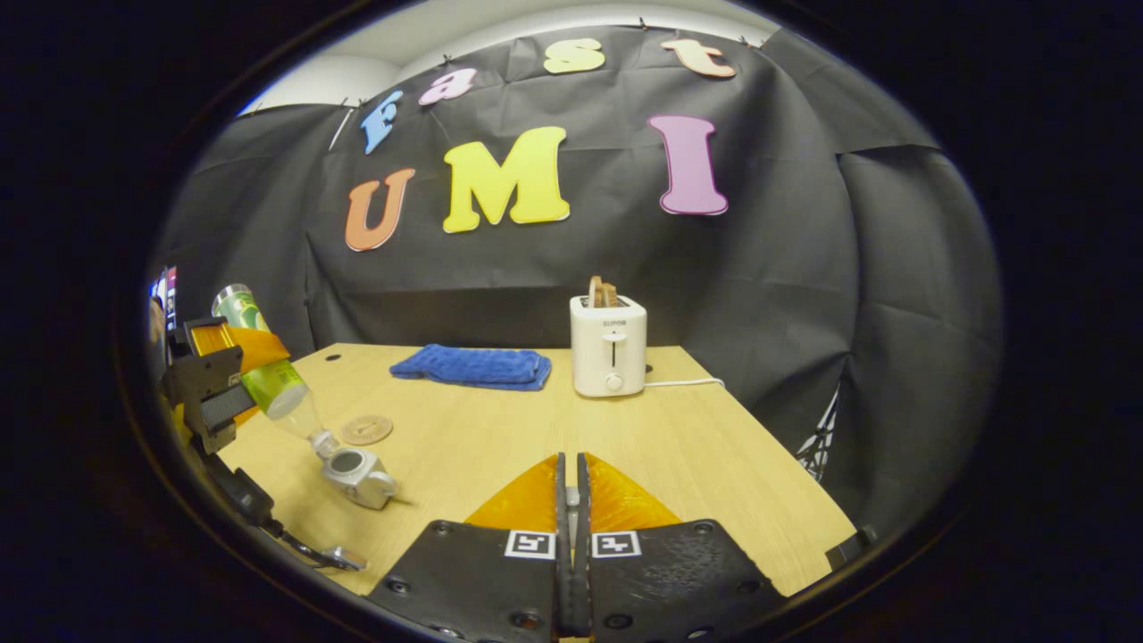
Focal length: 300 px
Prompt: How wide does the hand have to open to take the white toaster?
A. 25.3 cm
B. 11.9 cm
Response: B

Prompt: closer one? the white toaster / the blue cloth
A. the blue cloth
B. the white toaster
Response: B

